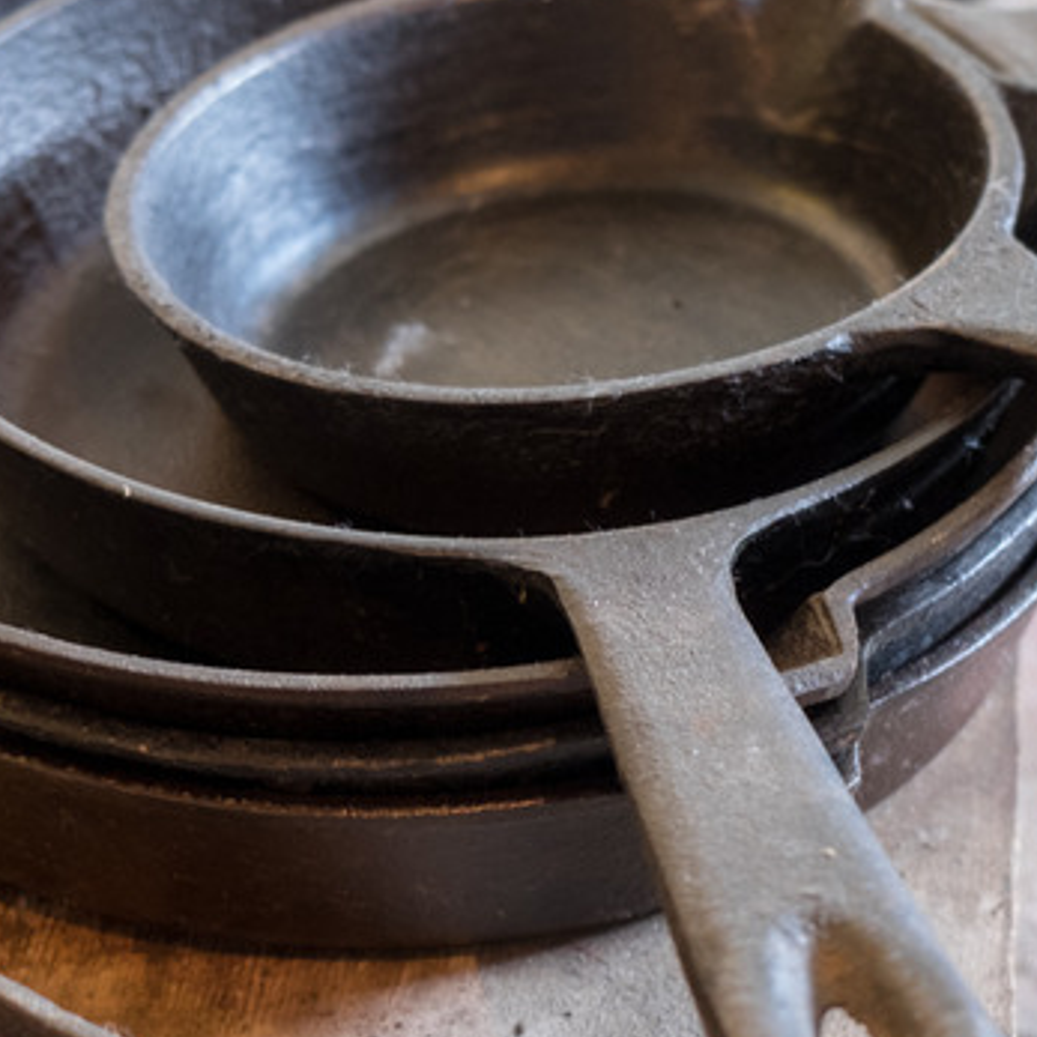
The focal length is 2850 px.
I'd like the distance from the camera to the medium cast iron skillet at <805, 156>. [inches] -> The depth of the medium cast iron skillet at <805, 156> is 21.5 in.
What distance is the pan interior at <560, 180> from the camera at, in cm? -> From the viewpoint of this photo, the pan interior at <560, 180> is 55.8 cm away.
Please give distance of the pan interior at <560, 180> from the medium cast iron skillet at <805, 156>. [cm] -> The actual distance between the pan interior at <560, 180> and the medium cast iron skillet at <805, 156> is close to 4.9 cm.
